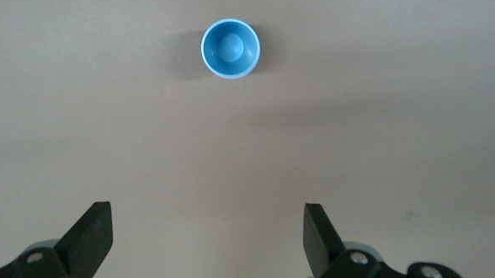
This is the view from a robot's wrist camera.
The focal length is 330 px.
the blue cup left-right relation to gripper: Right.
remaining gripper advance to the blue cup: 15 in.
